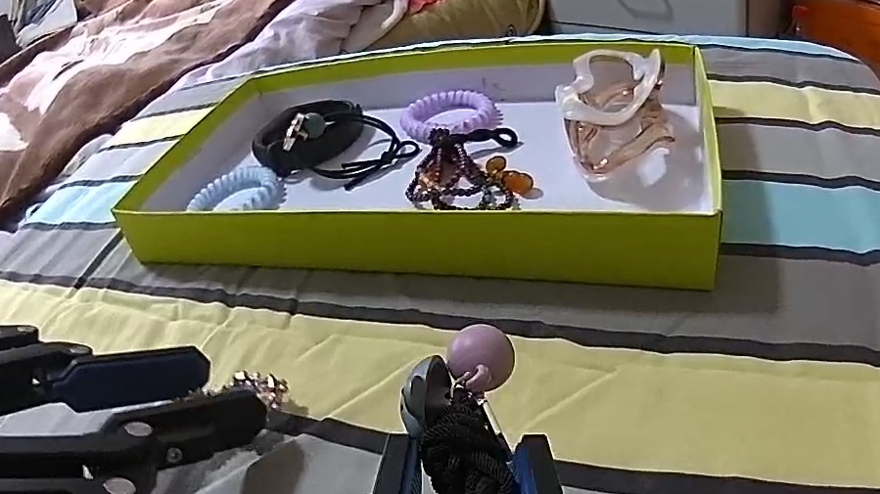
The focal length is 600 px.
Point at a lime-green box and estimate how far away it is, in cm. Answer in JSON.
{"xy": [641, 227], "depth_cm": 18.6}
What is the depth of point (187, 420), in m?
0.157
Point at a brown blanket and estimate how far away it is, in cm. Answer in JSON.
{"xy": [86, 77], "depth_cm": 75.9}
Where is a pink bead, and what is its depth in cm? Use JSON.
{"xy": [478, 355], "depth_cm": 12.7}
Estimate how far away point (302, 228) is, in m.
0.228
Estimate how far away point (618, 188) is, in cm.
24.6
